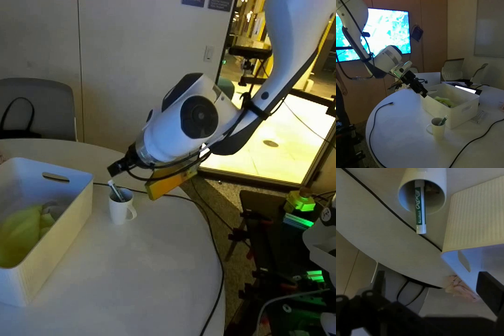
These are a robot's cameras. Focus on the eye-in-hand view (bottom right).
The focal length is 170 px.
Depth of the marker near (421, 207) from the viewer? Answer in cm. 28
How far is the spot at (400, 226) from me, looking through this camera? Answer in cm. 56
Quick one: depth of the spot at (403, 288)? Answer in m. 1.18
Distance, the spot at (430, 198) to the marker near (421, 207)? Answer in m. 0.06
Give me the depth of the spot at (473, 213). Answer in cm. 35
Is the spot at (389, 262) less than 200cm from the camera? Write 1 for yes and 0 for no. 1
